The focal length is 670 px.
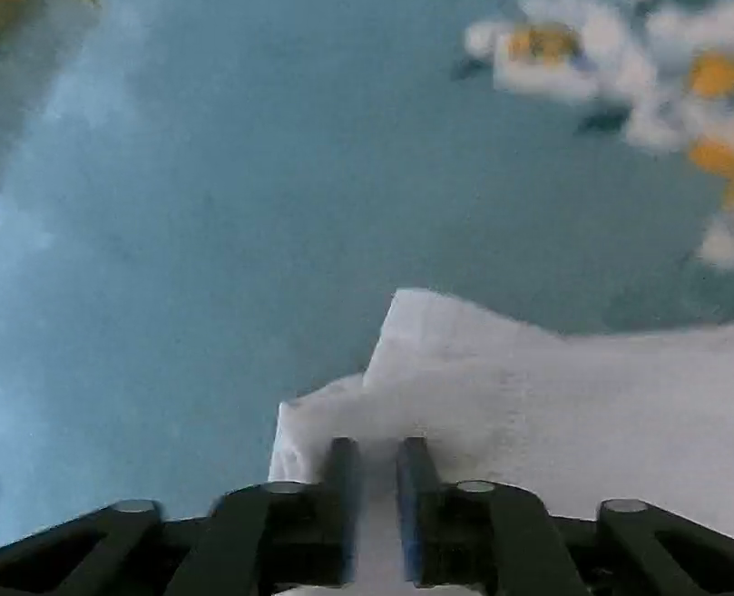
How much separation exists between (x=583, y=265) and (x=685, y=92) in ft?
0.238

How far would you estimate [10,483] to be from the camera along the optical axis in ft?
0.854

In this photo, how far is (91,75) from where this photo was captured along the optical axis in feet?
1.026

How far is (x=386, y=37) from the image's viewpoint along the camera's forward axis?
254mm

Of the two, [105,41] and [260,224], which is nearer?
[260,224]

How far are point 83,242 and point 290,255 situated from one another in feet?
0.348

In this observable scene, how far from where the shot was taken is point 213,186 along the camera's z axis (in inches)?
10.34

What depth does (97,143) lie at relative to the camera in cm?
29.5

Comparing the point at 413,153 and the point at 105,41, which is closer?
the point at 413,153

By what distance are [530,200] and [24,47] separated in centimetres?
31.2

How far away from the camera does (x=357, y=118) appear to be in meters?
0.249

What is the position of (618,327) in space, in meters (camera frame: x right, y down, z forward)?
(0.076, 0.009, 0.196)

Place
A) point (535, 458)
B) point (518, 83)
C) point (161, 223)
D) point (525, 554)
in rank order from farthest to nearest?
point (161, 223), point (518, 83), point (535, 458), point (525, 554)

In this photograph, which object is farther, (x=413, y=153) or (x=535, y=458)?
(x=413, y=153)

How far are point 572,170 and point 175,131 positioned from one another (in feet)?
0.546

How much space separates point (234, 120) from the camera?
269mm

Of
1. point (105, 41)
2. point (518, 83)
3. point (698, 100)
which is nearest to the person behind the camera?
point (698, 100)

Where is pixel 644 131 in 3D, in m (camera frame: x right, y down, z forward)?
(0.092, -0.055, 0.208)

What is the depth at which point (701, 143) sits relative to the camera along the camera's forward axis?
0.200 meters

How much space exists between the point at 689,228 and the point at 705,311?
2.7 centimetres

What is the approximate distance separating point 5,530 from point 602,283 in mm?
260

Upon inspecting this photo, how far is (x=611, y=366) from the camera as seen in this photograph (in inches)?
6.56

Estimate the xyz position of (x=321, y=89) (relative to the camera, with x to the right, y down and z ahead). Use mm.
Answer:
(-18, -82, 258)
